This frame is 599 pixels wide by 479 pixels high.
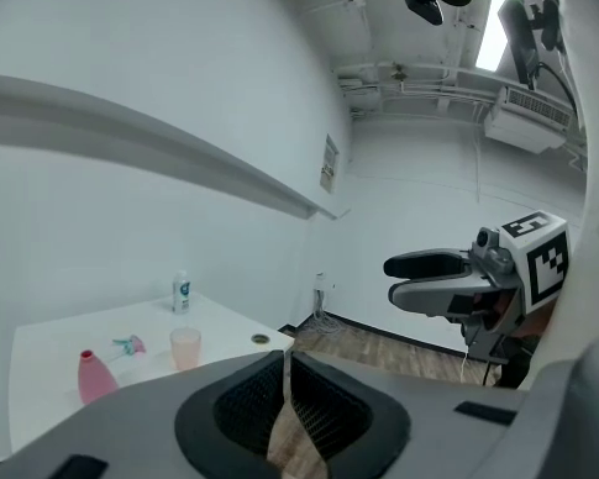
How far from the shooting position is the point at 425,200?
220.6cm

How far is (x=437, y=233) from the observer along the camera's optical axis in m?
2.119

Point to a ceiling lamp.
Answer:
(494, 36)

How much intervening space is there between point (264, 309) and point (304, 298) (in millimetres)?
722

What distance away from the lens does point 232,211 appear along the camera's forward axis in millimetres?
1100

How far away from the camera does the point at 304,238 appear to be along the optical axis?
206.3 cm

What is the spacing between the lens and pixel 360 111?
244.5cm

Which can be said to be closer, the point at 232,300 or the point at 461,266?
the point at 461,266

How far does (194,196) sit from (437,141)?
295.6cm

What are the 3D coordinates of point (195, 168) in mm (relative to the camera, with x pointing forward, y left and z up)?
(835, 506, 363)

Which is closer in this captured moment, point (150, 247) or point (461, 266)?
point (461, 266)

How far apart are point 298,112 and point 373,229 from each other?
1.731 meters

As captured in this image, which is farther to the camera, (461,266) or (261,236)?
(261,236)

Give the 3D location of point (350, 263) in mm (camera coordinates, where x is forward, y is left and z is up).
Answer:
(2565, -711, -330)

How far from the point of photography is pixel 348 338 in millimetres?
2136

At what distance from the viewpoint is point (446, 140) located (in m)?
2.085

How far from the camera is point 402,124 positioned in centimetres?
234.5

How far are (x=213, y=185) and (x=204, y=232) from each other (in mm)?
258
